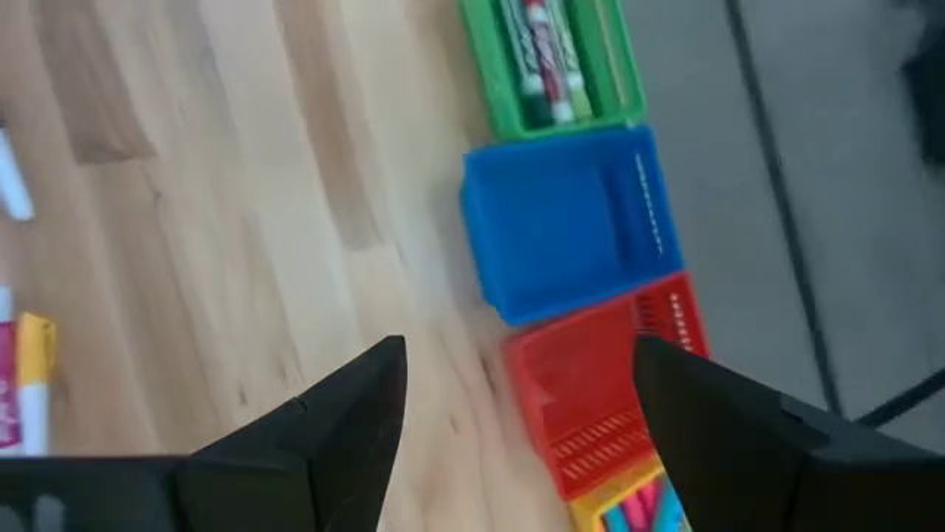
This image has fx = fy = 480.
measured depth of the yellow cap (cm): 25.5
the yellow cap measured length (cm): 3.5
